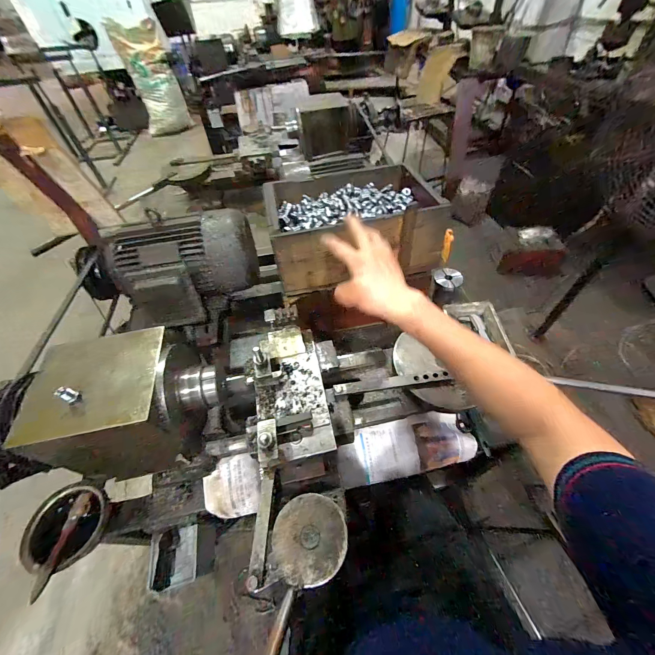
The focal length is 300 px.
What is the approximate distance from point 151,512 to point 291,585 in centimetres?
38.1

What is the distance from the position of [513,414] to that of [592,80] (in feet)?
7.405

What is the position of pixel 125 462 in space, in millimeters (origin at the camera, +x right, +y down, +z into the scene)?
(-398, 266, 587)

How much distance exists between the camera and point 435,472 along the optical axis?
2.026 feet

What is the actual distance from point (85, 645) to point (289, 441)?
49.20 inches

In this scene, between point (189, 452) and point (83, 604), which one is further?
point (83, 604)

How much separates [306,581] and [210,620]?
3.280 ft

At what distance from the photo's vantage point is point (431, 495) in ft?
1.962

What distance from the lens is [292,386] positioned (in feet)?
1.636

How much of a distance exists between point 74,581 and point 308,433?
1.229 meters

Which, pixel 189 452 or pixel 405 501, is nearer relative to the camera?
pixel 189 452

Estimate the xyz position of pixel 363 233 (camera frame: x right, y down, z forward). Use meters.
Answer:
(0.048, -0.127, 0.401)

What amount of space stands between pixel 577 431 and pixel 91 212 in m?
1.068

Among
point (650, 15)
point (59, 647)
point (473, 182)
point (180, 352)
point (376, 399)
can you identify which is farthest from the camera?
point (473, 182)

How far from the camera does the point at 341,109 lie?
109.8cm

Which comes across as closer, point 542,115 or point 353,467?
point 353,467

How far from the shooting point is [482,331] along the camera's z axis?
74.7 cm

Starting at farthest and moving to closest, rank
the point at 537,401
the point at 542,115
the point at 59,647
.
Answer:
the point at 542,115, the point at 59,647, the point at 537,401

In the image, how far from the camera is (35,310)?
848 millimetres

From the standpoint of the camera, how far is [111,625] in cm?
101.4

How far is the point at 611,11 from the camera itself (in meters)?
1.446

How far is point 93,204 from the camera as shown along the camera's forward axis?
0.764m

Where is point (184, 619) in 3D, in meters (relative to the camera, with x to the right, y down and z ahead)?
(-0.487, 0.999, 1.014)
